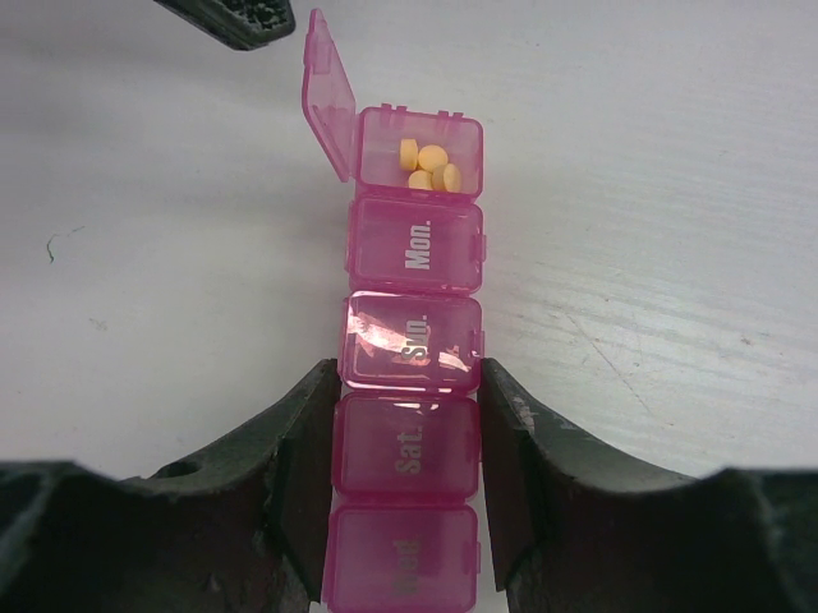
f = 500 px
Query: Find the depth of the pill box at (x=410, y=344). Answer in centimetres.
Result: 13.4 cm
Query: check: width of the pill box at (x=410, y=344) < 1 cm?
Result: No
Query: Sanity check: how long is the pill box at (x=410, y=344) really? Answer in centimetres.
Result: 3.9 cm
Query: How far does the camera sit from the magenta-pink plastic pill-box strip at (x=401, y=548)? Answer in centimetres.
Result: 12.5 cm
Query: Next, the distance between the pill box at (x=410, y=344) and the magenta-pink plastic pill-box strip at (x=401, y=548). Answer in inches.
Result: 2.0 in
